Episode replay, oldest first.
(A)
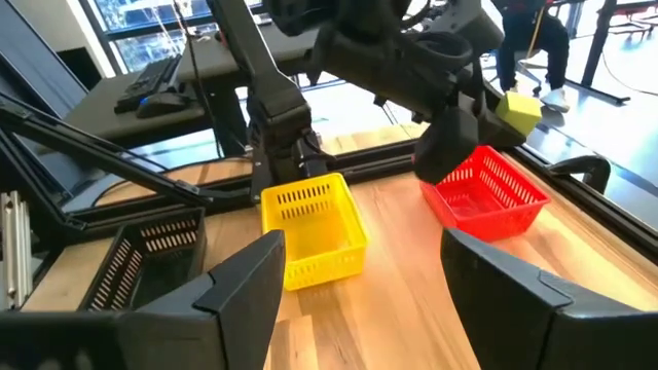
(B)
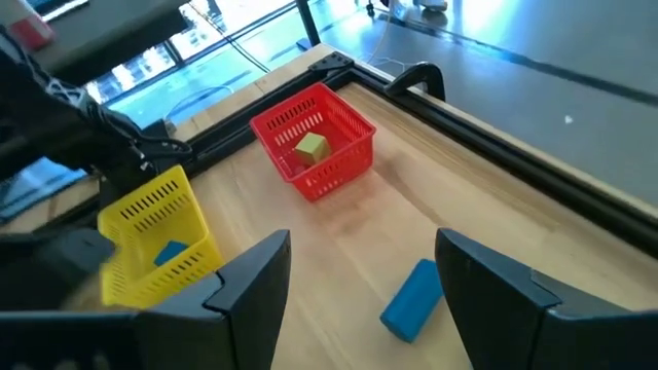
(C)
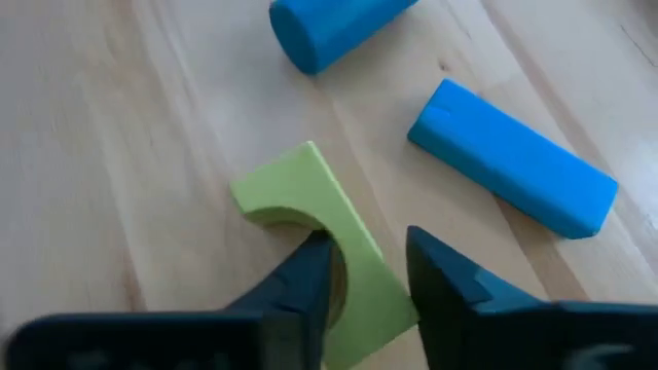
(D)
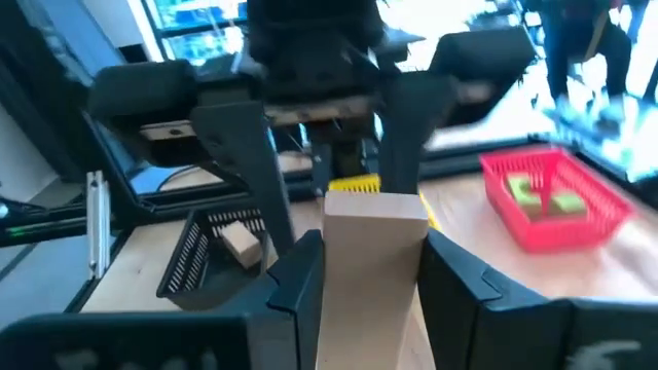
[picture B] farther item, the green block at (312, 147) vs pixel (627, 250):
The green block at (312, 147).
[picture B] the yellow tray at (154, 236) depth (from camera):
43cm.
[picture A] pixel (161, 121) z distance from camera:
75cm.
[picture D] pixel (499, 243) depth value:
41cm.
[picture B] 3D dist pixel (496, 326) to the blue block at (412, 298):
20cm.
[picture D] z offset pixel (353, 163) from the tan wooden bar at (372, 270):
41cm.
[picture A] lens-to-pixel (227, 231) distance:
49cm.
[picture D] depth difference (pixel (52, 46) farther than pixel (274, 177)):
26cm.
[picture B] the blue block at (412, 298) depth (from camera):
26cm.
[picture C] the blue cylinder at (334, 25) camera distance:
12cm.
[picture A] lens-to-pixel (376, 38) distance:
26cm.
